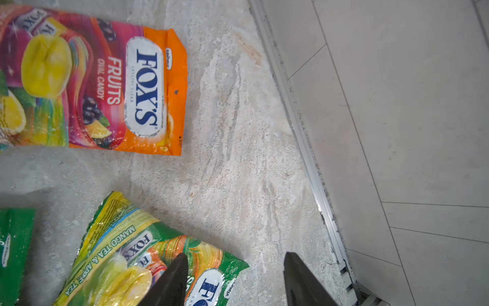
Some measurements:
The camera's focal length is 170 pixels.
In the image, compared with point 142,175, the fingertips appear lower.
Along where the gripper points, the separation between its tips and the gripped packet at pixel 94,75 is 11.4cm.
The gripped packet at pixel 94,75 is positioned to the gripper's left.
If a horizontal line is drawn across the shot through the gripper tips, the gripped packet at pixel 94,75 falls above it.
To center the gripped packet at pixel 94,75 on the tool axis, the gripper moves 12.6cm left and 8.5cm up.
